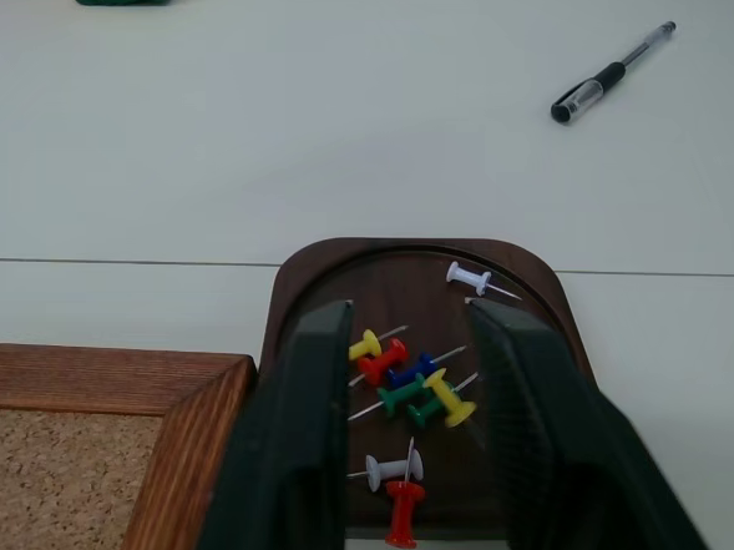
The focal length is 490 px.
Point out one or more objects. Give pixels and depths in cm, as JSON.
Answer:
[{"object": "pushpins", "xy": [410, 392], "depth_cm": 14.9}, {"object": "tray", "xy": [304, 286], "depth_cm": 17.1}]

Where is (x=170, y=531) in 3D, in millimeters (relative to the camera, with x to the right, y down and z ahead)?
(-43, 56, 105)

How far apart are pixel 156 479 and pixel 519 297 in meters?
0.125

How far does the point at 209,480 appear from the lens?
0.366 feet

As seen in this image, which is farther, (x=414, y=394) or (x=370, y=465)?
(x=414, y=394)

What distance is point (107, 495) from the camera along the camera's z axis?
112mm

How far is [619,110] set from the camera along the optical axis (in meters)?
0.269

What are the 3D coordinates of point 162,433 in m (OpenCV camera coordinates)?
(-0.051, 0.039, 0.120)

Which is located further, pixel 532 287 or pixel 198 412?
pixel 532 287

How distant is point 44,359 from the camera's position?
13.5 cm

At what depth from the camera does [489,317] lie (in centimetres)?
8.5

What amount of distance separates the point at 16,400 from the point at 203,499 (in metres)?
0.060

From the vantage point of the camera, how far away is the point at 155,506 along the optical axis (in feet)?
0.358

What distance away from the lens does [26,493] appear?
0.368ft

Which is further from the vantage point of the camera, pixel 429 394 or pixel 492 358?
pixel 429 394

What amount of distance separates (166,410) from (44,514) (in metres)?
0.033

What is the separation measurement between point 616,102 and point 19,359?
301mm

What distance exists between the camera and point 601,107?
0.886 ft
